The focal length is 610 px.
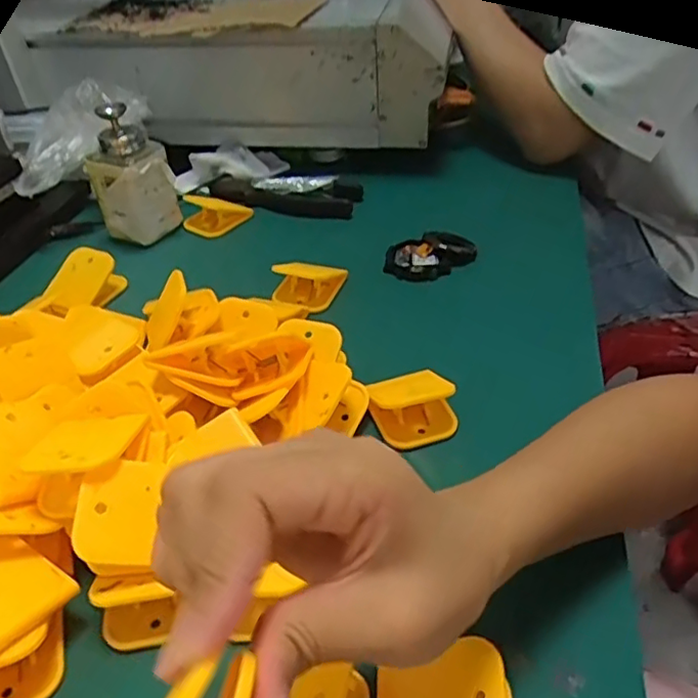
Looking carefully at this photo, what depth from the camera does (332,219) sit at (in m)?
0.583

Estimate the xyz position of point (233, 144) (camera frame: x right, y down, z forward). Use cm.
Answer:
(-12.2, -21.6, 65.0)

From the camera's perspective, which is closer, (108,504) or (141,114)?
(108,504)

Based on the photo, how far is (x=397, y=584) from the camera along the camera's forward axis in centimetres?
17.3

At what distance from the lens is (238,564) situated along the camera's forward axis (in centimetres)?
14.9

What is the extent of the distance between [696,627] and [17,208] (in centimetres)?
111.3

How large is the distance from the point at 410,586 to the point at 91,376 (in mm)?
276

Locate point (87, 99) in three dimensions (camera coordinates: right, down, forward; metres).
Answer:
(-0.232, -0.221, 0.545)

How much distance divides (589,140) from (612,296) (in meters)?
0.291

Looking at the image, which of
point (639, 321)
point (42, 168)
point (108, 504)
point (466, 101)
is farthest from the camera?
point (639, 321)

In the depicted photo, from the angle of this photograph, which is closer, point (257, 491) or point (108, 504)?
point (257, 491)

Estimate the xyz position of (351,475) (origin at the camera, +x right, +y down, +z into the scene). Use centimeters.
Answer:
(0.1, 3.4, 16.6)

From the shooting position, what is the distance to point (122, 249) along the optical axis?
566 millimetres

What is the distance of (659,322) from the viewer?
0.858 metres

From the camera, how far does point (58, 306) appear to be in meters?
0.481

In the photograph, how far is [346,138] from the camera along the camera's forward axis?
24.77 inches

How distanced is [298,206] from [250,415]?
0.297 m

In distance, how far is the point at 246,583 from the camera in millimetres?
149

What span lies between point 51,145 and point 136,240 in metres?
0.108

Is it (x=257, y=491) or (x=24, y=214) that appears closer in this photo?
(x=257, y=491)

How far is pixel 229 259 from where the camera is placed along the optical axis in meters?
0.573

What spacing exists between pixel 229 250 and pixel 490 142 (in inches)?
11.27

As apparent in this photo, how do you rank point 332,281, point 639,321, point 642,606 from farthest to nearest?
point 642,606
point 639,321
point 332,281
